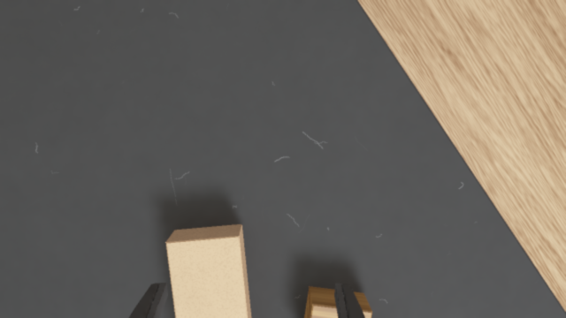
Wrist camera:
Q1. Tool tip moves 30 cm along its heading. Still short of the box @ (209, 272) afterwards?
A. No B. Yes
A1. A

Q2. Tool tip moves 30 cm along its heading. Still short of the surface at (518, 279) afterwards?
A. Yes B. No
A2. B

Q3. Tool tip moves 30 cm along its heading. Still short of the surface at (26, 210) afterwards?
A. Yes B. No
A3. B

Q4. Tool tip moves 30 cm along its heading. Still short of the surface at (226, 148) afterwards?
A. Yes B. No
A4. B

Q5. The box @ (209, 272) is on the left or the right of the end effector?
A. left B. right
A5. A

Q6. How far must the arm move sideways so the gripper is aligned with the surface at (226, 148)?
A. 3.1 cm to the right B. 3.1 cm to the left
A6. B

